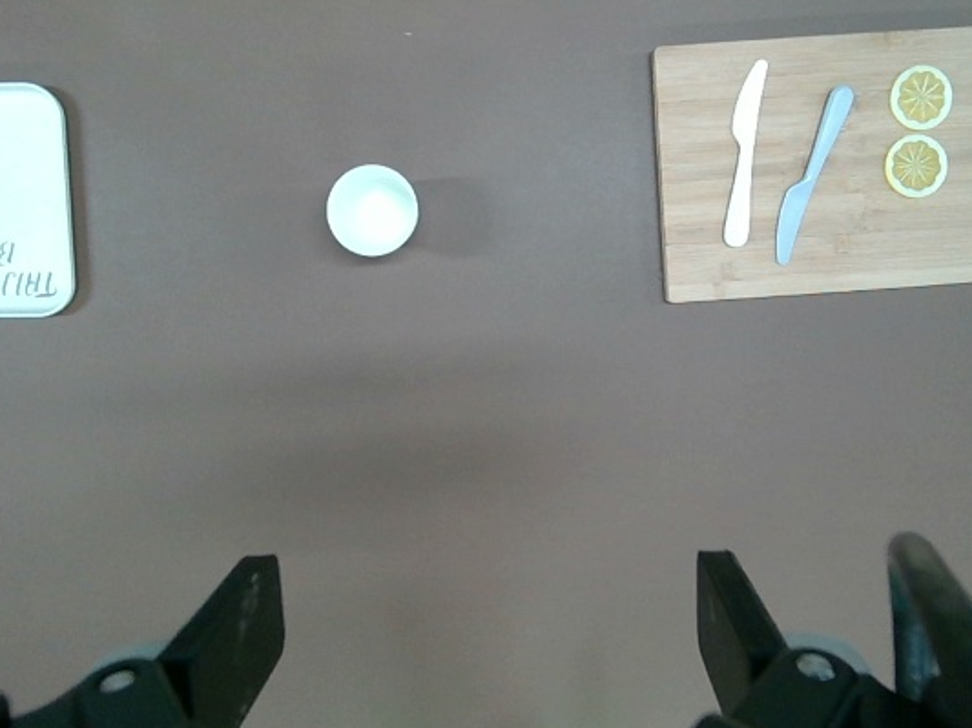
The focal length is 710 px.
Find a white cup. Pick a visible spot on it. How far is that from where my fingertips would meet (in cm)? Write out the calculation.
Where the fingertips would meet: at (488, 562), depth ≈ 16.4 cm
White cup: at (371, 201), depth ≈ 60.2 cm
Forward = object depth - fingertip depth = 60.2 - 16.4 = 43.8 cm
Right of the fingertips ≈ -12.9 cm
Down from the fingertips ≈ -14.9 cm
Straight-line distance = √(forward² + right² + down²) = √(43.8² + (-12.9)² + (-14.9)²) = 48.0 cm
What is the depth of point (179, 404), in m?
0.690
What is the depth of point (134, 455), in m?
0.694
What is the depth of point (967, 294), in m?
0.680
